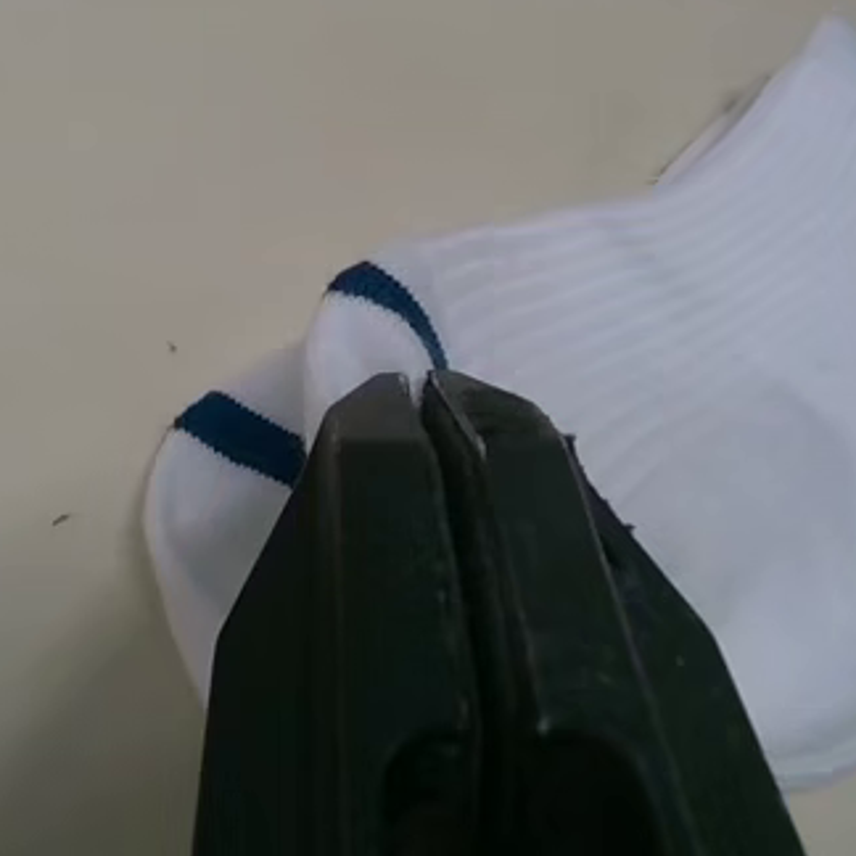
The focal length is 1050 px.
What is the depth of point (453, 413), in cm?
8.2
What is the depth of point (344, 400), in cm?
8.9
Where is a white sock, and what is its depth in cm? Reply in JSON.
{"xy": [828, 360], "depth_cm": 16.5}
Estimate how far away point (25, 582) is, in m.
0.108
